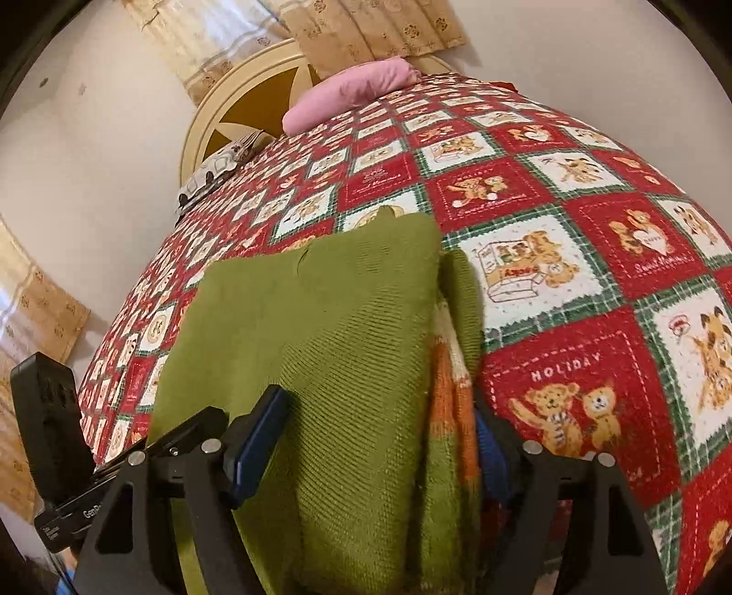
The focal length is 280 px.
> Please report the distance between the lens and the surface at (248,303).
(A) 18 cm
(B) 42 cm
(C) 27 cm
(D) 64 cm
A
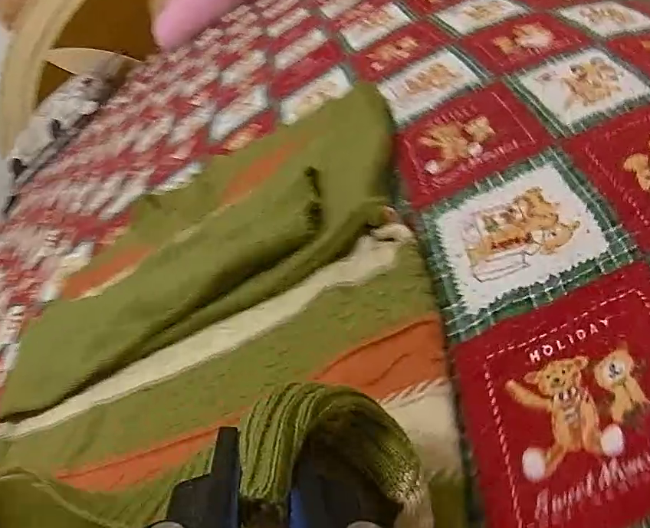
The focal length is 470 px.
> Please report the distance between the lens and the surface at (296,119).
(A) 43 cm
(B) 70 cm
A
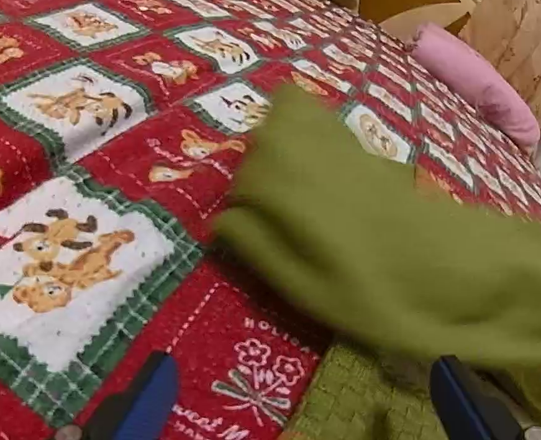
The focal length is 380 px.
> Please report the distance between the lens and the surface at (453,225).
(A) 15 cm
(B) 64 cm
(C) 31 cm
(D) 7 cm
A
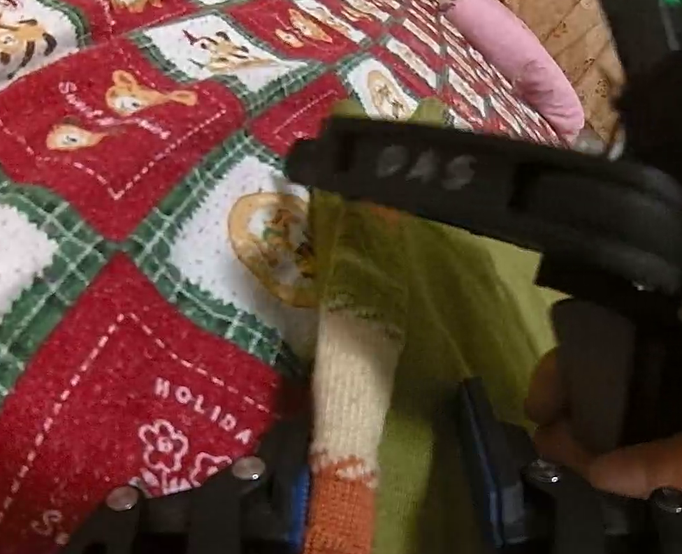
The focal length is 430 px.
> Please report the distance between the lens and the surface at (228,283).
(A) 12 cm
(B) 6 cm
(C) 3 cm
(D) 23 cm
A
